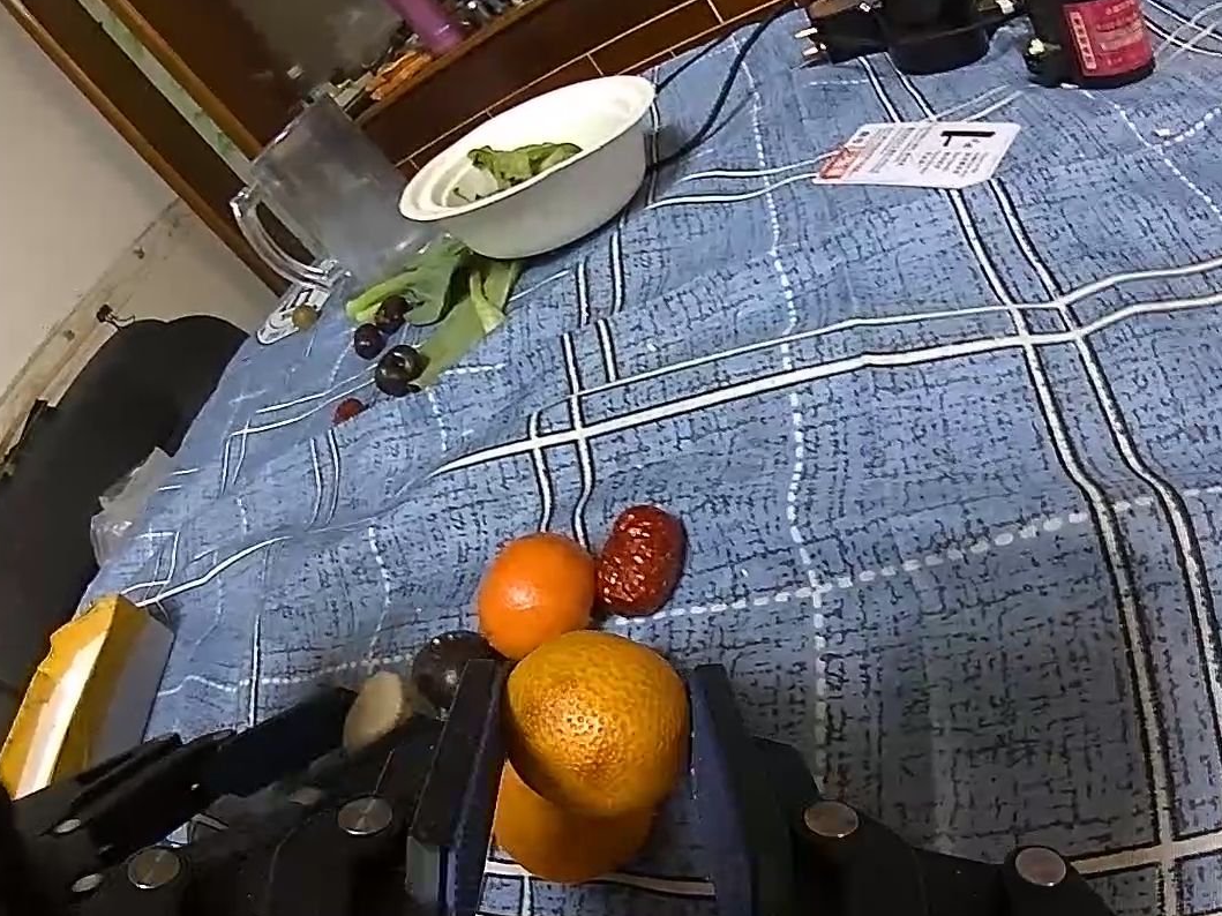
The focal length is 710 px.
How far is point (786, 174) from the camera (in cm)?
28.8
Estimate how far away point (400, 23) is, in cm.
108.6
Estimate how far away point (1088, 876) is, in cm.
8.7
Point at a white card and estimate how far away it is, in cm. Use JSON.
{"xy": [883, 151], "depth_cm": 25.7}
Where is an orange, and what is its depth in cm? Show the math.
Location: (594, 703)
Endpoints: (505, 719), (686, 726)
Apparent span = sqrt((686 - 505)^2 + (726 - 719)^2) = 181 px
Physical span: about 2.8 cm
Depth = focal length * physical span / apparent span = 710 * 2.8 / 181 = 11.0 cm
